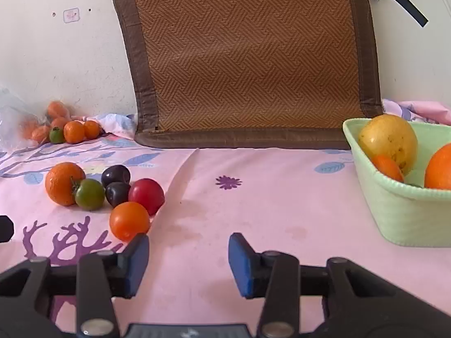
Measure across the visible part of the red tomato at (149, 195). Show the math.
True span ~ 3.0 cm
Endpoints: (132, 184), (162, 205)
Span in pixels = sqrt((162 - 132)**2 + (205 - 184)**2) = 37 px
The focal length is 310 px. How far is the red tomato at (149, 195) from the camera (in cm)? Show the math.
Depth = focal length * true span / span in pixels = 310 * 3.0 / 37 = 25.1 cm
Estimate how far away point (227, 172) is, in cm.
31.3
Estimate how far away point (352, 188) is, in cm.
25.9
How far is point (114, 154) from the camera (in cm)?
40.4
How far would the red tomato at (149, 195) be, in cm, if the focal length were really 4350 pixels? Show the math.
Depth = focal length * true span / span in pixels = 4350 * 3.0 / 37 = 352.7 cm
